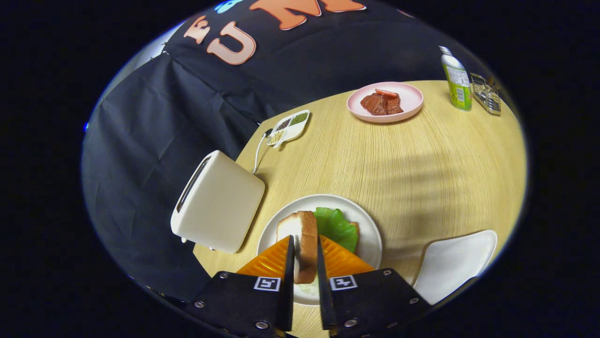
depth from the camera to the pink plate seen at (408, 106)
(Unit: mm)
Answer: 260
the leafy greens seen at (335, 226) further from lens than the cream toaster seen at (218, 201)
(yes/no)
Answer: No
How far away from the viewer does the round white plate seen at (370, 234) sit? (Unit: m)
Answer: 0.160
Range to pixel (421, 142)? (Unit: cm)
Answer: 20.5
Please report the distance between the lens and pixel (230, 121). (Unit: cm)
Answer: 91.9
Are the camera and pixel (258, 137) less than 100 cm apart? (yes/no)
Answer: Yes
